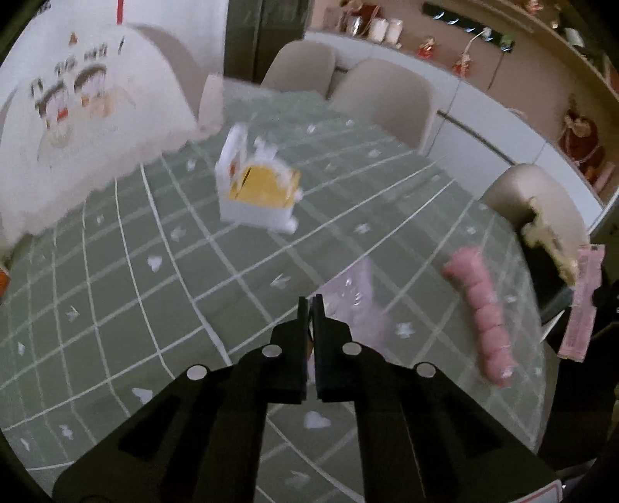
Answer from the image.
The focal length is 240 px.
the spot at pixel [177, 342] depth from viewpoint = 13.7 centimetres
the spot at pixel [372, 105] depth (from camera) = 76.3 centimetres
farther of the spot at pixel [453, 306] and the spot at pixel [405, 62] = the spot at pixel [405, 62]
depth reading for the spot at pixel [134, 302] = 14.5 centimetres
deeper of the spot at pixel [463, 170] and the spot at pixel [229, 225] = the spot at pixel [463, 170]
